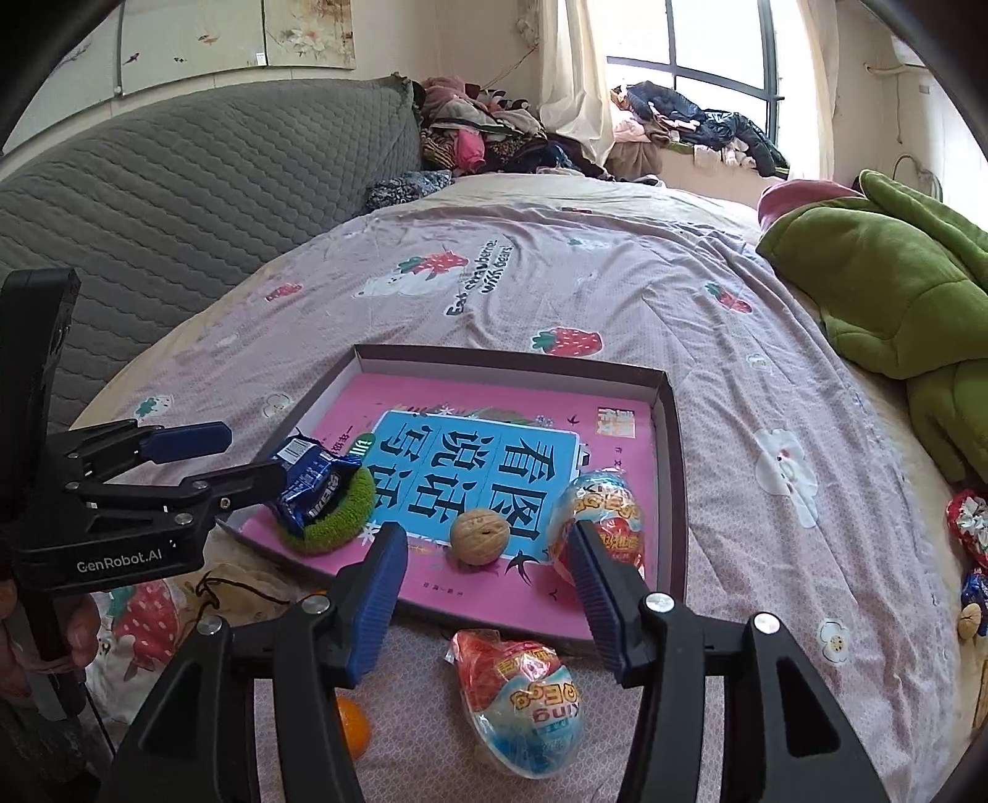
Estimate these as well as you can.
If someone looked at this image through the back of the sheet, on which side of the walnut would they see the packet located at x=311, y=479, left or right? right
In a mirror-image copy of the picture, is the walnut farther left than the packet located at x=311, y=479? yes
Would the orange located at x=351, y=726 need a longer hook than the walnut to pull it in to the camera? no
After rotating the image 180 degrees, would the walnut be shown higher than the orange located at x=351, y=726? no
